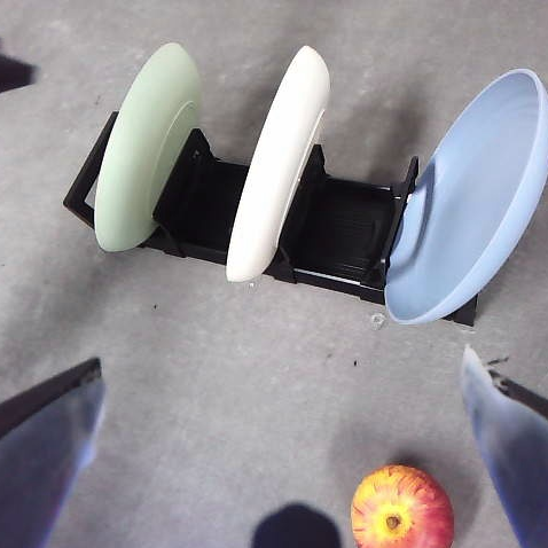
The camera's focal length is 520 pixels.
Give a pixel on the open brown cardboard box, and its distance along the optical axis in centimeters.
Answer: No open brown cardboard box in view
